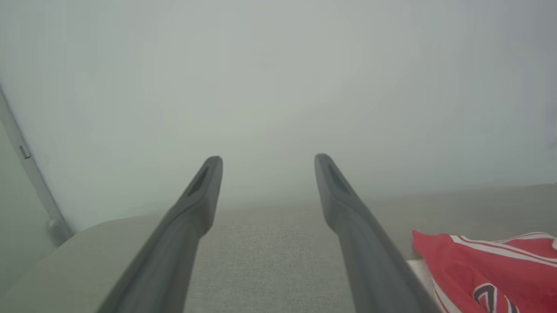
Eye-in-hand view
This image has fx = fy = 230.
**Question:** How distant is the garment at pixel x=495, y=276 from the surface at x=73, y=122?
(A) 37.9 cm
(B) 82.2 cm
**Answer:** (B) 82.2 cm

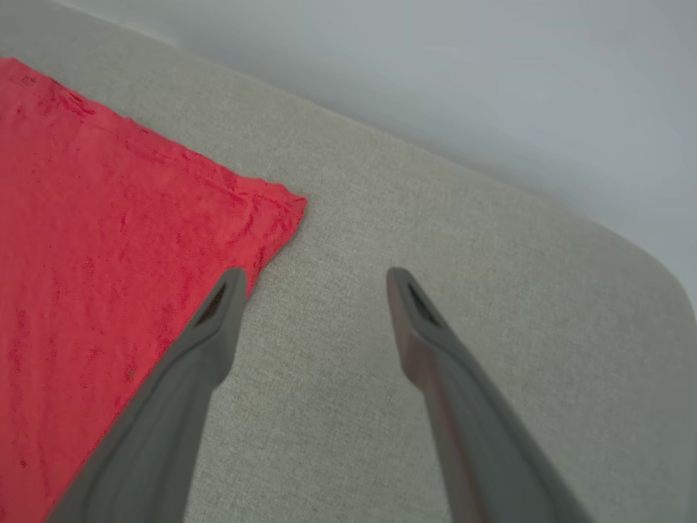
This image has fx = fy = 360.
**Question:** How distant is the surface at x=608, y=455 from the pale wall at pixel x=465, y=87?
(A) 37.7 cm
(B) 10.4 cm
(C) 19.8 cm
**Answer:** (A) 37.7 cm

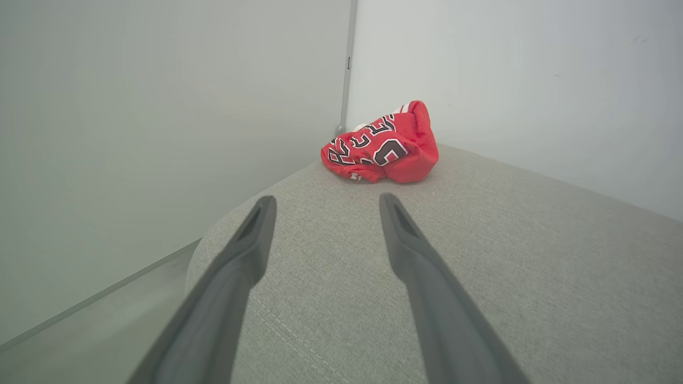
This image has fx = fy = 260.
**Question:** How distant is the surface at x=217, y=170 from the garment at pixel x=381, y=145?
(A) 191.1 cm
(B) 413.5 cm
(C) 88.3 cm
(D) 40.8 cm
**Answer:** (D) 40.8 cm

